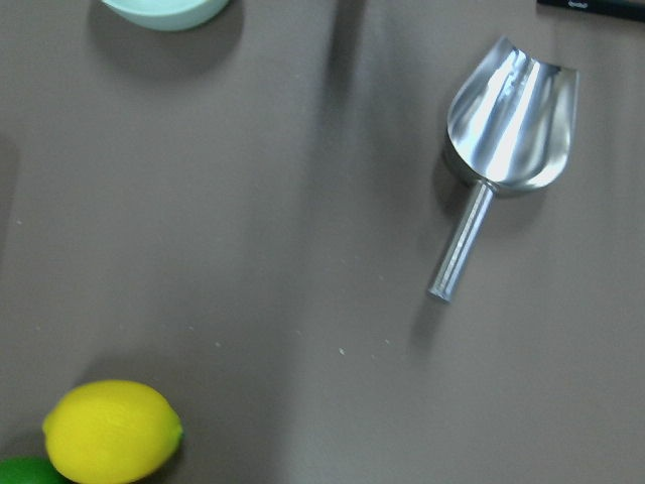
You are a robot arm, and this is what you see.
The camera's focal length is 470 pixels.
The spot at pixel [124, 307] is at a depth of 36.9 cm.
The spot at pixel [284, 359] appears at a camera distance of 36.6 cm.
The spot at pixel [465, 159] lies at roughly 34.1 cm from the camera.
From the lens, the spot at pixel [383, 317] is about 37.2 cm away.
